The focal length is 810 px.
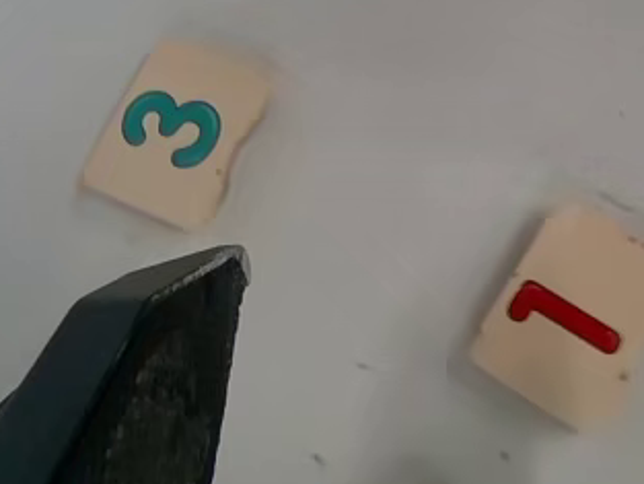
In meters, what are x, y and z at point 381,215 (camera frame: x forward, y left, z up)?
(0.157, -0.012, 0.005)

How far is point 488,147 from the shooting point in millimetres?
157

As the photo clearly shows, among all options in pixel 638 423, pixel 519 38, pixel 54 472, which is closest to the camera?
pixel 54 472

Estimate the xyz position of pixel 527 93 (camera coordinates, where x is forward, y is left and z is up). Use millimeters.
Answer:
(159, -42, 30)

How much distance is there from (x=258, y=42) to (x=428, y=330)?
0.070 meters

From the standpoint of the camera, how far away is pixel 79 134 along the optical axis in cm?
17.2

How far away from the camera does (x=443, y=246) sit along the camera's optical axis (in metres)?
0.154

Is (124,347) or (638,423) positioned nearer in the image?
(124,347)

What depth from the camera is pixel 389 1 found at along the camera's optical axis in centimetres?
16.9

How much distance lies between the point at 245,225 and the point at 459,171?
4.3 centimetres

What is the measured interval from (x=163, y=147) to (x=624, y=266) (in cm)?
9.3

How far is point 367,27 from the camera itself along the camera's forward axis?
6.64 inches

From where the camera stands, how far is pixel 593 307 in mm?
145

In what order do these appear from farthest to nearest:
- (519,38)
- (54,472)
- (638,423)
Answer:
(519,38)
(638,423)
(54,472)

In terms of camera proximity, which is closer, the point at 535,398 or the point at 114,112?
the point at 535,398

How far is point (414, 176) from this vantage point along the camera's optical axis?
0.158m

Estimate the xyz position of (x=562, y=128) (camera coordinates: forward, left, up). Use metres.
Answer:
(0.156, -0.048, 0.022)

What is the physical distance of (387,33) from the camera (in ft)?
0.549

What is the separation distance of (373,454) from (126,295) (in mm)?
78

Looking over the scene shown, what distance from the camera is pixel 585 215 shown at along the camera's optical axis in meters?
0.150

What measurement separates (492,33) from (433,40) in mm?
13

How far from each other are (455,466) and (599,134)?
6.9cm
